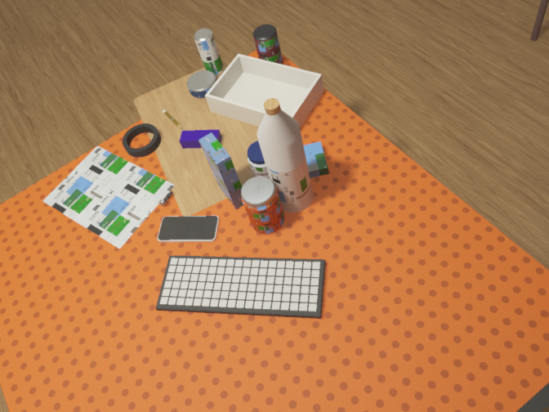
The phone near (x=189, y=229) is farther from the camera than the bottle near (x=285, y=157) by 0.6 ft.
From the lens, the surface at (x=540, y=231) is about 5.6 ft away.
Along the camera's viewing axis, the can near (x=208, y=51) is 4.7 ft out.
In this image, the depth of the surface at (x=283, y=223) is roughly 3.9 ft.
